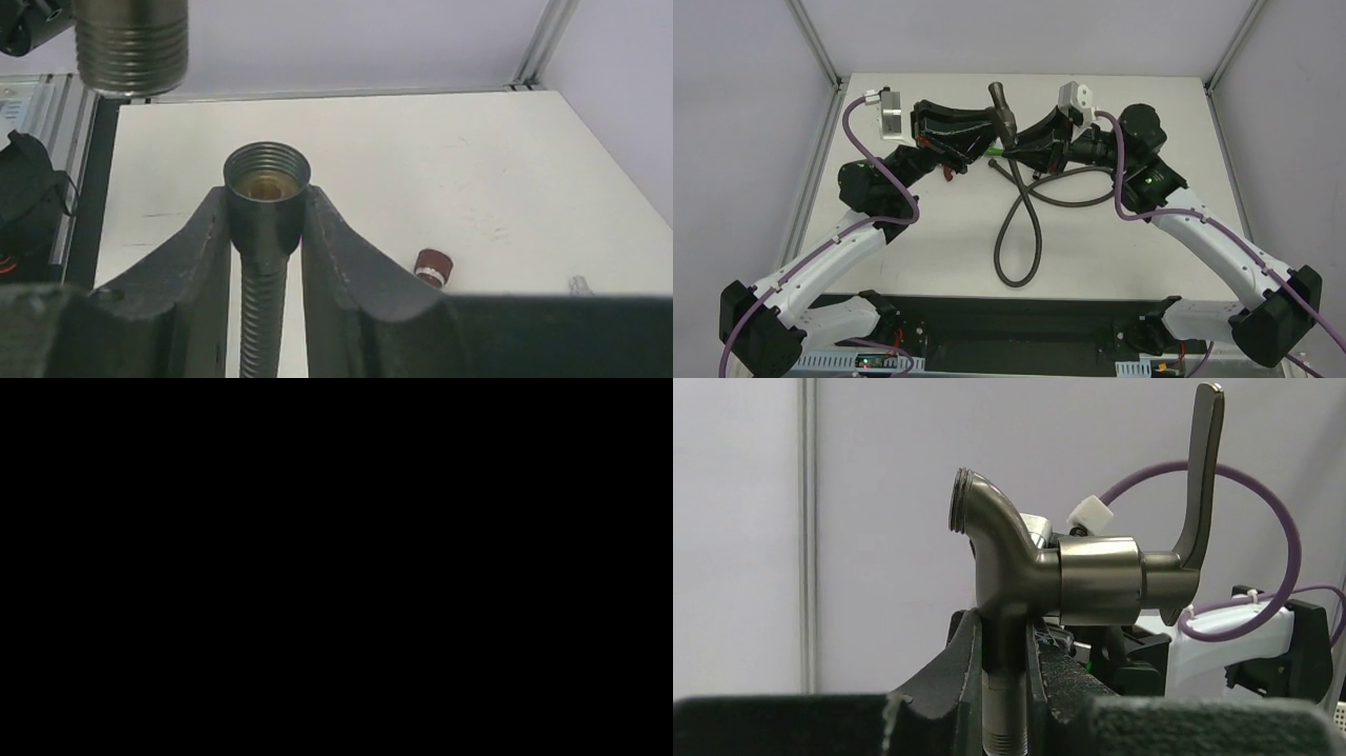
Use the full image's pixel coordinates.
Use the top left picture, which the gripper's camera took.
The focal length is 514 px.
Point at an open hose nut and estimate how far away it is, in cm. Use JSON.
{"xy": [267, 183], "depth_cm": 13.8}
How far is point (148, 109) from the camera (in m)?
0.749
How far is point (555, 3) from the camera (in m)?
0.793
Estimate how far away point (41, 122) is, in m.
0.714
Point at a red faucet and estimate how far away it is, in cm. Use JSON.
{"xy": [433, 265], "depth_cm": 53.8}
